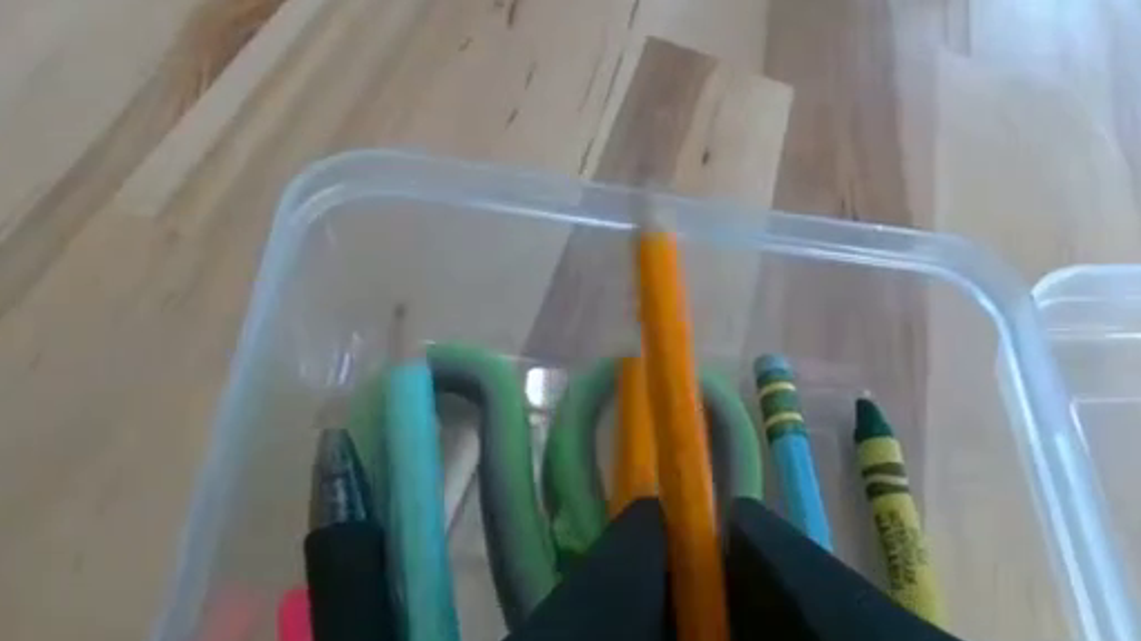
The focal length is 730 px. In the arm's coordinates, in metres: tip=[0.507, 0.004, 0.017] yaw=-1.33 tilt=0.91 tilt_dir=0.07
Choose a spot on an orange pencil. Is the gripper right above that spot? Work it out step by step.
Orange pencil: pixel (686, 483)
Spot straight below the gripper: (661, 559)
Gap right in the picture ≈ -0.006 m, ignoring height (the point only appears right of the landing spot because of the viewpoint)
Gap up in the picture ≈ -0.002 m
Picture right, in the arm's axes = (cos(yaw), sin(yaw)) = (cos(-1.33), sin(-1.33)) = (0.238, -0.971)
Picture up, in the arm's axes = (-sin(yaw), cos(yaw)) = (0.971, 0.238)
Move = gap right × picture right + gap up × picture up = -0.006 × (0.238, -0.971) + (-0.002) × (0.971, 0.238) = (-0.003, 0.005) m
New position = tip + move = (0.507, 0.004) + (-0.003, 0.005) = (0.504, 0.009) m
Length of the move = √((-0.003)² + 0.005²) = 0.006 m
Lined up (within 0.02 m)? 0.006 < 0.02, so yes
